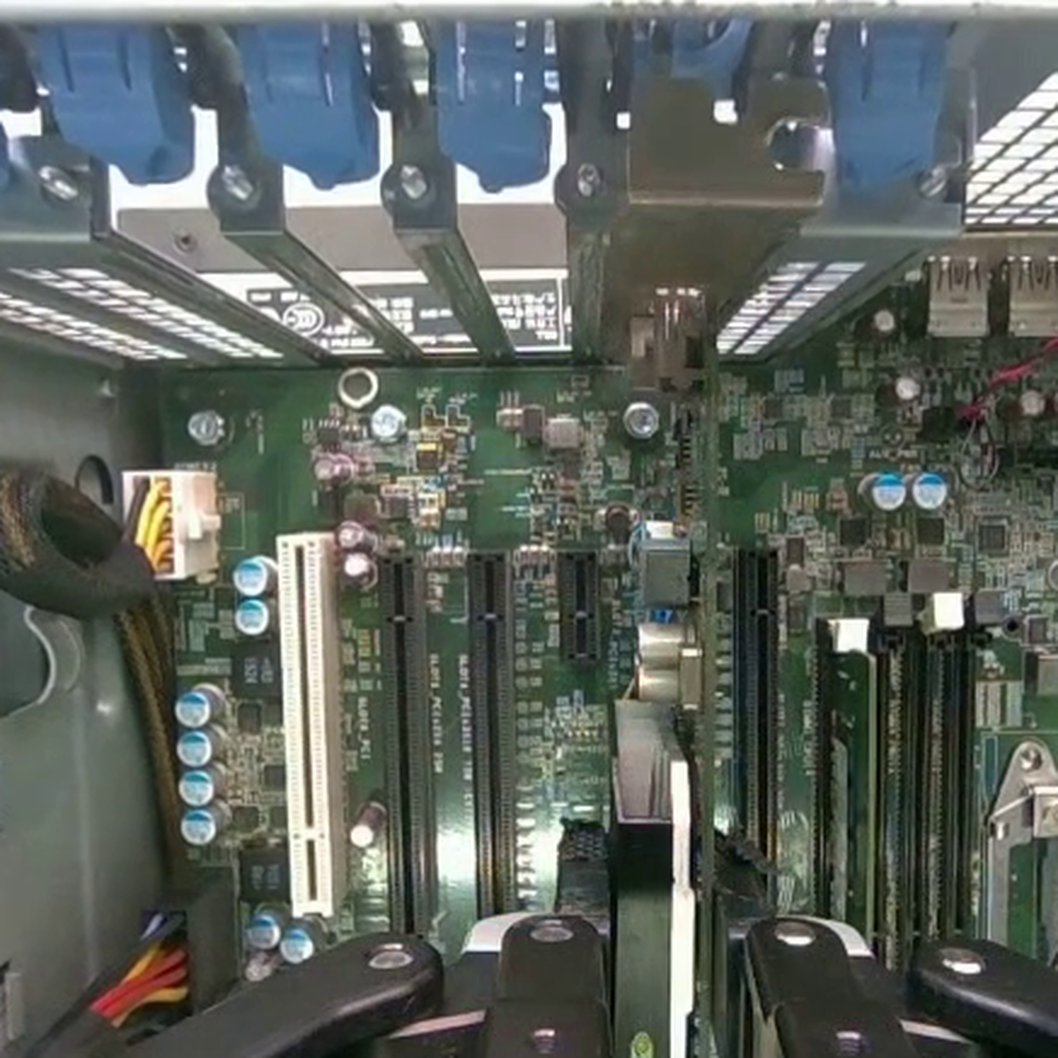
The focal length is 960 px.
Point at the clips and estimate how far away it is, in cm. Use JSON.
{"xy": [299, 90], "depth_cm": 9.5}
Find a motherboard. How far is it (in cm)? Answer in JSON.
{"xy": [492, 478], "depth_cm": 22.1}
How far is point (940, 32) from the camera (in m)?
0.10
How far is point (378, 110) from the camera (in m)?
0.10
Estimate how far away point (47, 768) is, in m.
0.18
